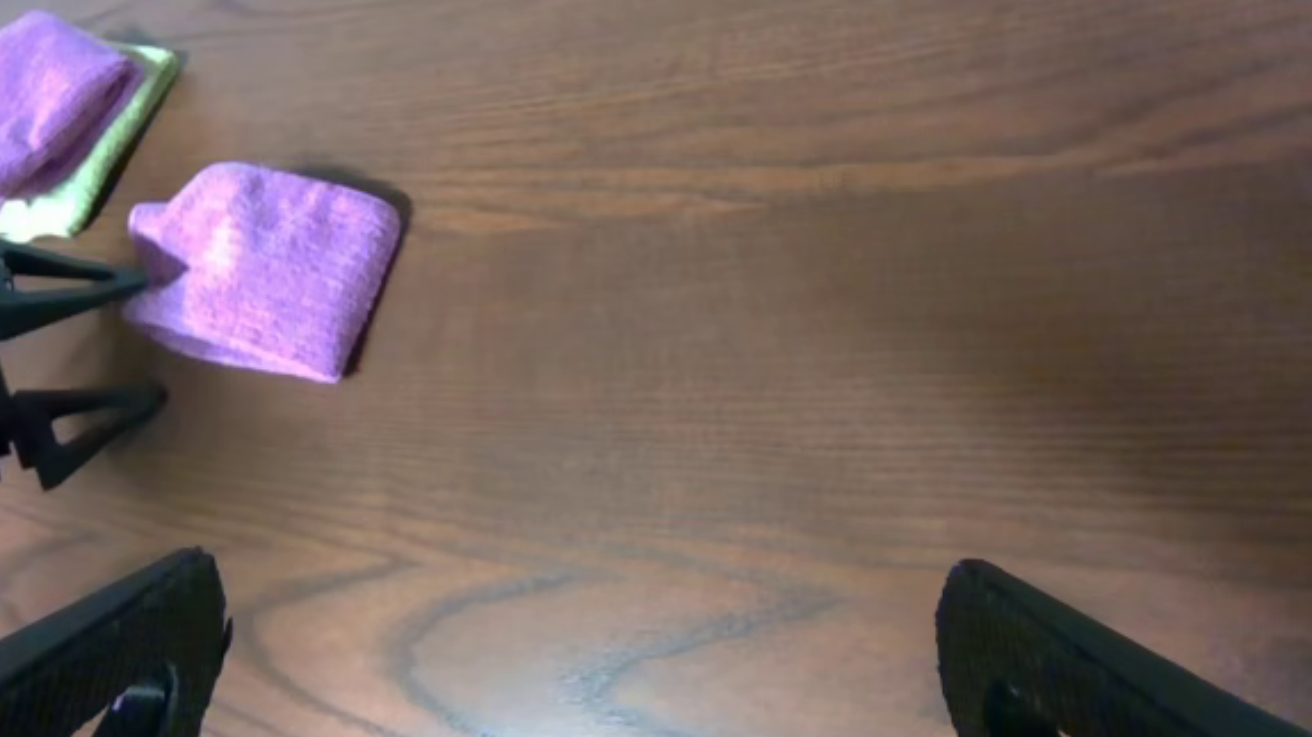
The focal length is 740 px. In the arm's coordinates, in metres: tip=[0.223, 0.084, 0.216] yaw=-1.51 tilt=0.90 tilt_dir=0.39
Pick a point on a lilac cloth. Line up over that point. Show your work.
Lilac cloth: at (265, 252)
Spot straight below the gripper: (790, 648)
Gap right in the image ≈ -0.253 m
Gap up in the image ≈ 0.200 m
Image right, in the arm's axes = (cos(yaw), sin(yaw)) = (cos(-1.51), sin(-1.51)) = (0.061, -0.998)
Image up, in the arm's axes = (-sin(yaw), cos(yaw)) = (0.998, 0.061)
Move = gap right × image right + gap up × image up = -0.253 × (0.061, -0.998) + 0.200 × (0.998, 0.061) = (0.184, 0.265) m
Target = tip + move = (0.223, 0.084) + (0.184, 0.265) = (0.407, 0.349) m
Distance to move = √(0.184² + 0.265²) = 0.323 m
Already lined up (within 0.02 m)? 0.323 ≥ 0.02, so no
